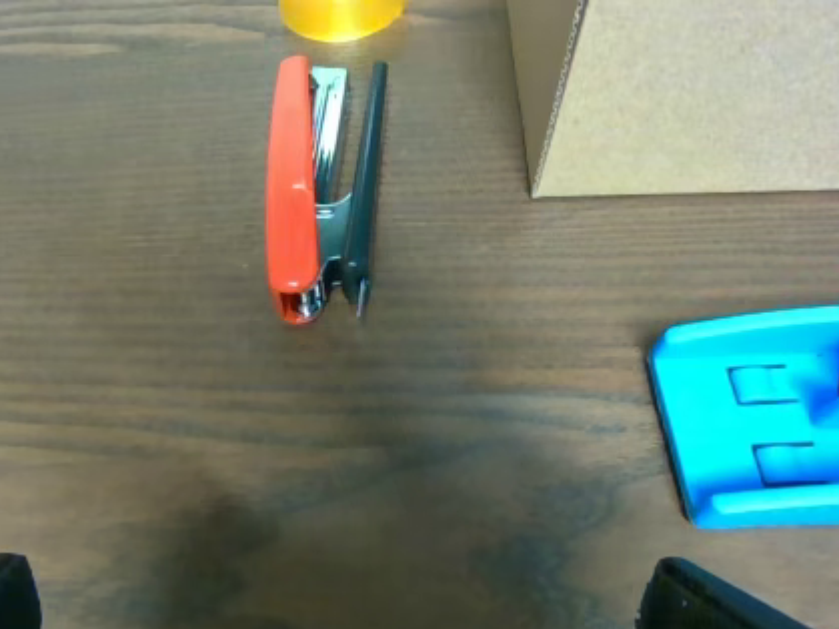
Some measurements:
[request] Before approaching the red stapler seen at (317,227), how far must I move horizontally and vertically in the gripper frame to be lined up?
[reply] left by 0.4 cm, then up by 2.2 cm
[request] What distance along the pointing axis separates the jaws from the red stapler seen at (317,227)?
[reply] 12.6 cm
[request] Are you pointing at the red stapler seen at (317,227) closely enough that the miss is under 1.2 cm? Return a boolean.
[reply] false
